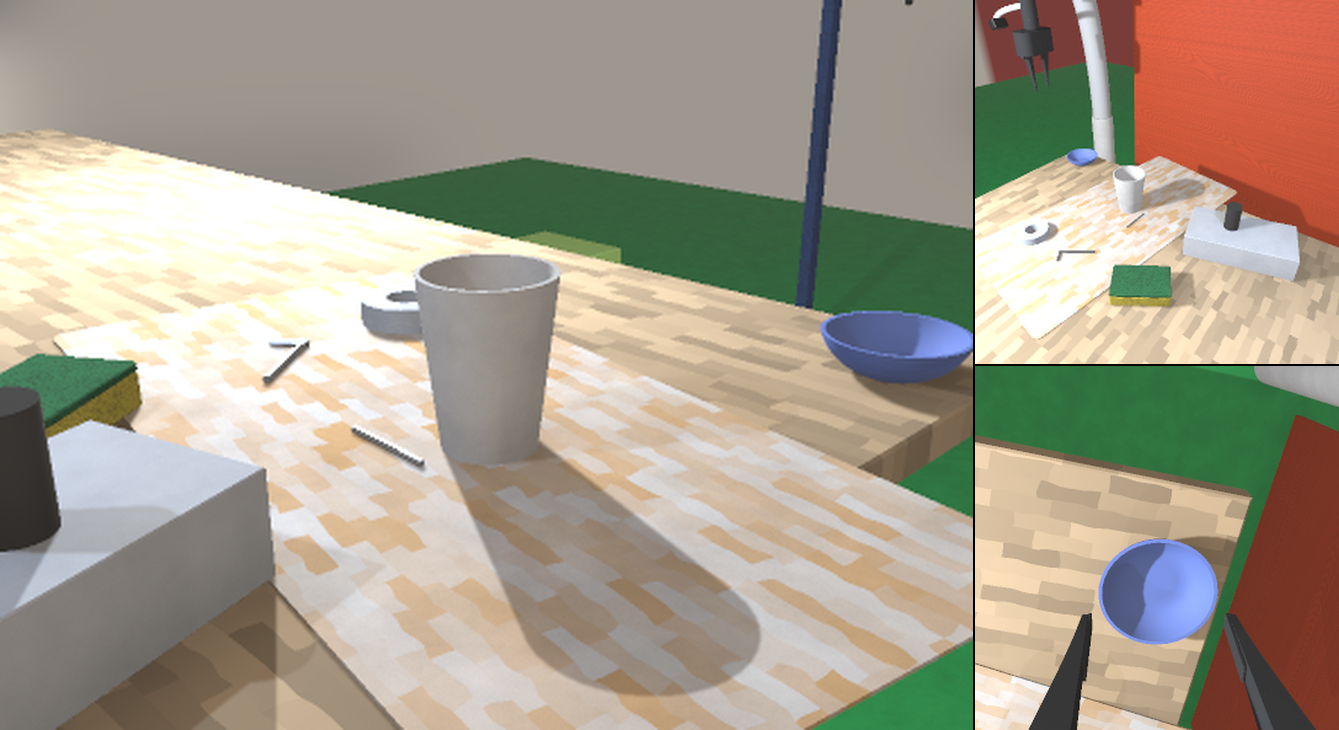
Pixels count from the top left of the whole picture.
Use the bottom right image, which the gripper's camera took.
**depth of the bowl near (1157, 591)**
439mm.

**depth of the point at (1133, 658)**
470mm.

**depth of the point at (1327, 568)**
985mm.

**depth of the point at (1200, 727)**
1553mm.

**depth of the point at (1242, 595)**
1414mm.

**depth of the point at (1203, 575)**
423mm.

